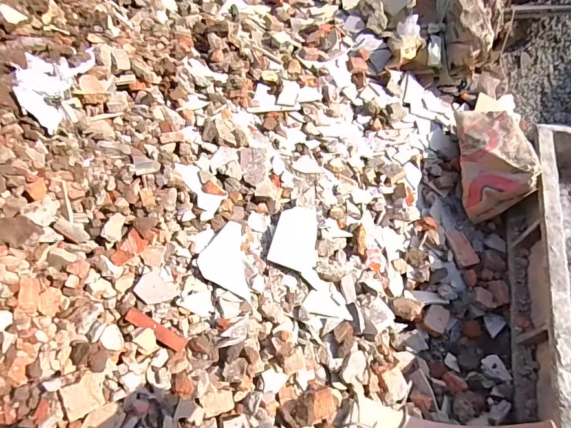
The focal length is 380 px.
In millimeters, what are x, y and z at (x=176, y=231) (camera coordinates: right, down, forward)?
(-364, 57, 1242)

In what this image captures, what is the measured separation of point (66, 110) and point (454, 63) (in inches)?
89.07

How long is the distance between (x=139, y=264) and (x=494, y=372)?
152.6 cm

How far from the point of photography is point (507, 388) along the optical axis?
5.212 ft

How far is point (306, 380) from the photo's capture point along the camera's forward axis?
1.36 metres

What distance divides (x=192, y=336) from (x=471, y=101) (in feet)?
7.62

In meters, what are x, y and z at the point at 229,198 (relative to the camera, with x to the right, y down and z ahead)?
(-0.214, -0.058, 1.427)

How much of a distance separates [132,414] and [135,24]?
1.59 meters

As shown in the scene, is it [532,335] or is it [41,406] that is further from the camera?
[532,335]

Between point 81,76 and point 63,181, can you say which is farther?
point 81,76

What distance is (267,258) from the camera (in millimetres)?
1362

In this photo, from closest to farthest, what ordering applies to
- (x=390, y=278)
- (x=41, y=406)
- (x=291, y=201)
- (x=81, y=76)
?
(x=41, y=406)
(x=81, y=76)
(x=291, y=201)
(x=390, y=278)

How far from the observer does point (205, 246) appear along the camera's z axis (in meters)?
1.26

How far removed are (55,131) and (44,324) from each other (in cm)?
57.9

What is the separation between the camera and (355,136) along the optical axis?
202.9cm

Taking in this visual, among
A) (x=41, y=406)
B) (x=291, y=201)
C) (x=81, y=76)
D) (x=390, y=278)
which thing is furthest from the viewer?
(x=390, y=278)

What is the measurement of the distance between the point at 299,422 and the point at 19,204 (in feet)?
3.62

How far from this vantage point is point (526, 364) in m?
1.60

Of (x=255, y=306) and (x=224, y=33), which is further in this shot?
(x=224, y=33)

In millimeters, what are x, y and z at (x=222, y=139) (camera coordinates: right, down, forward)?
(-253, -299, 1499)

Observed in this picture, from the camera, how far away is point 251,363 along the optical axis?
1228mm

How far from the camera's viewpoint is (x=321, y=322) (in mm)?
1412

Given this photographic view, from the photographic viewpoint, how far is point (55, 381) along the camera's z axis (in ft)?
3.27
